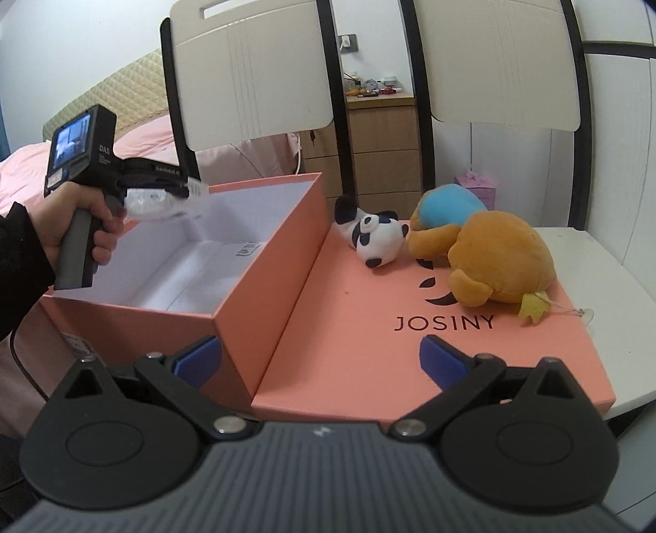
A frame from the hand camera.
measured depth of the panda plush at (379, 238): 32.5 centimeters
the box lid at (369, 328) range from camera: 27.2 centimeters
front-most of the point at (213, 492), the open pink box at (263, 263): the point at (213, 492)
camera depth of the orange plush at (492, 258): 23.4 centimeters
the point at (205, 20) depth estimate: 40.0 centimeters
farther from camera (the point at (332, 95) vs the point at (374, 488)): the point at (332, 95)
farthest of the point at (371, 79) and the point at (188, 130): the point at (371, 79)
